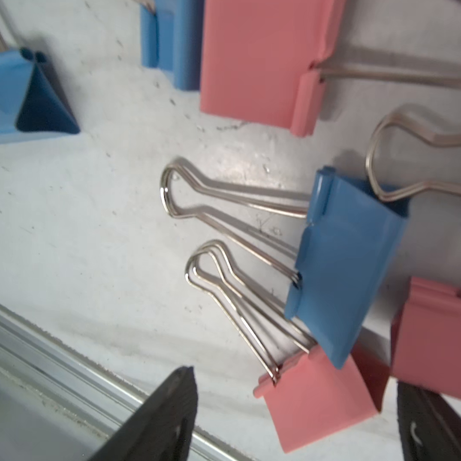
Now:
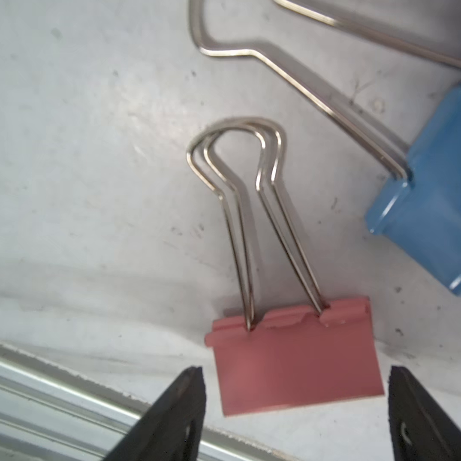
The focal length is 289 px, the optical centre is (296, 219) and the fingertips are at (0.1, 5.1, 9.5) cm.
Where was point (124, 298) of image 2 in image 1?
[170, 350]
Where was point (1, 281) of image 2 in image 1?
[110, 337]
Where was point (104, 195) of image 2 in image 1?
[148, 289]
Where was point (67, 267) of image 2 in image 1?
[138, 329]
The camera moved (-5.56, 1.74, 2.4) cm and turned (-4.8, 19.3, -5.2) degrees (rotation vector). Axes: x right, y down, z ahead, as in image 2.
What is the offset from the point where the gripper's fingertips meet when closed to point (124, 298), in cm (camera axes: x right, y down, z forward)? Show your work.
In image 1: (170, 350)
Lens distortion: small
With the camera's turn undone = (170, 350) rotated by (4.8, -19.3, 5.2) degrees = (22, 331)
Shift in x = 22 - 124 = -102 px
Pixels from centre = 22 - 296 = -274 px
Depth = (focal length * move right - pixels from centre * move ahead) / shift = (289 * (-5.56) - (-274) * 2.4) / (-102) = (-1606.84 - (-657.6)) / (-102) = -949.24 / (-102) = 9.3 cm
Right of the camera ~ -5.6 cm
Down from the camera ~ 2.4 cm
Offset = (right, down, depth) - fingertips = (-5.6, 2.4, 9.3) - (0.1, 5.1, 9.5) = (-5.7, -2.7, -0.2) cm
Would the fingertips close on that exact spot? no
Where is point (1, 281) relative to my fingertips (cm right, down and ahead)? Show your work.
In image 1: (110, 337)
Lens distortion: small
With the camera's turn undone = (110, 337) rotated by (4.8, -19.3, 5.2) degrees = (-77, 319)
Shift in x = -77 - 1 = -78 px
Pixels from centre = -77 - 296 = -373 px
Depth = (focal length * move right - pixels from centre * move ahead) / shift = (289 * (-5.56) - (-373) * 2.4) / (-78) = (-1606.84 - (-895.2)) / (-78) = -711.64 / (-78) = 9.1 cm
Right of the camera = (x - centre x) * depth / focal length = (1 - 296) * 9.1 / 289 = -9.3 cm
Down from the camera = (y - centre y) * depth / focal length = (281 - 219) * 9.1 / 289 = 2.0 cm
Offset = (right, down, depth) - fingertips = (-9.3, 2.0, 9.1) - (0.1, 5.1, 9.5) = (-9.4, -3.1, -0.4) cm
Would the fingertips close on that exact spot? no
